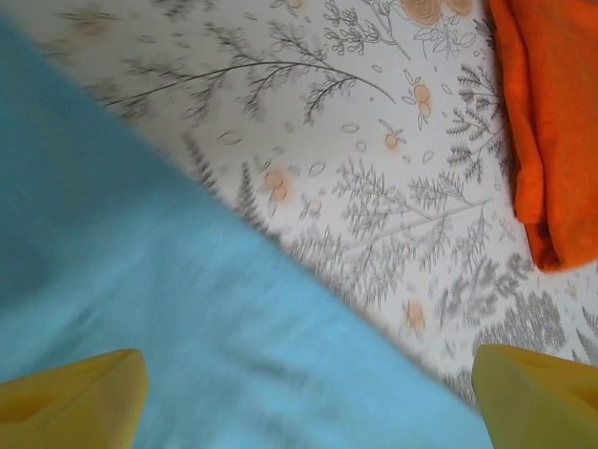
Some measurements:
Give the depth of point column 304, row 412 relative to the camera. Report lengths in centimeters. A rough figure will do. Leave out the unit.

17

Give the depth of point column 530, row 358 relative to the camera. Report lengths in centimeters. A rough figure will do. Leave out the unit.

8

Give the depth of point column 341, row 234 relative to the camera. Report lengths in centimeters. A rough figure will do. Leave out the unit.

19

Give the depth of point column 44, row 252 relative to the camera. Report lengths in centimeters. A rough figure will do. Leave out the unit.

13

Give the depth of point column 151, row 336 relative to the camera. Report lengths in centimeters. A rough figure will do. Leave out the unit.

14

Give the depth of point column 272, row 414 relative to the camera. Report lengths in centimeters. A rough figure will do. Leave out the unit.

16

